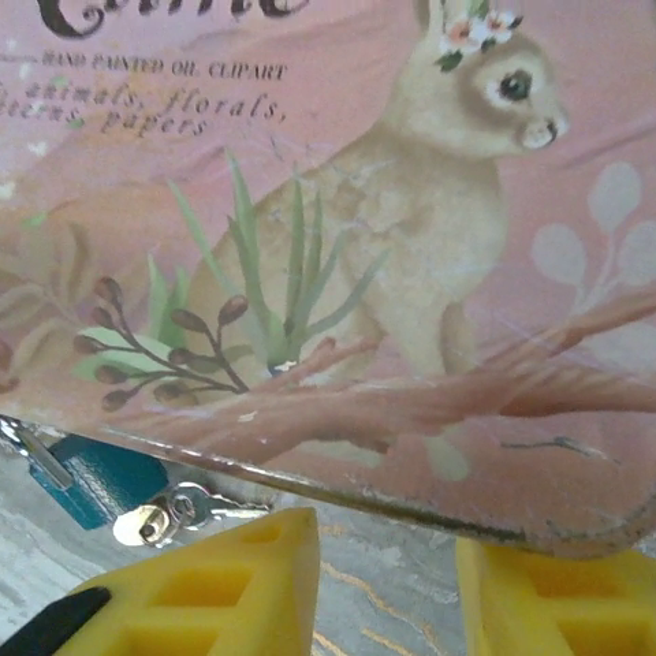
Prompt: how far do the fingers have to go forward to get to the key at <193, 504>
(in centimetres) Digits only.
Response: 5.1

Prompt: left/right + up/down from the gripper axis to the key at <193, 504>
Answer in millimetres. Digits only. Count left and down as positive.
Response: 57, 42

